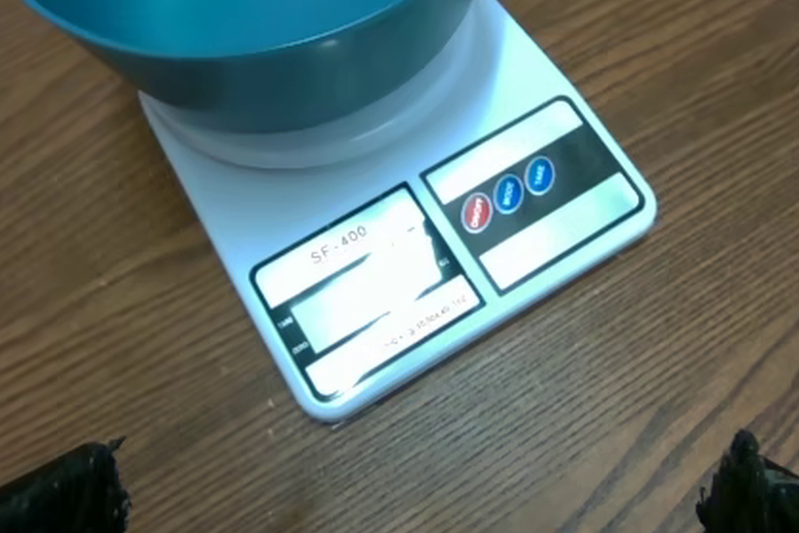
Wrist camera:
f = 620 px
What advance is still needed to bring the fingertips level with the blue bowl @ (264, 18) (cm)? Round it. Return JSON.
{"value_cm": 19}
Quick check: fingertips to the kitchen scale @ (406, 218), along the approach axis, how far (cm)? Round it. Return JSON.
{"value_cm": 14}
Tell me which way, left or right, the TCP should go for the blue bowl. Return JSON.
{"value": "left"}
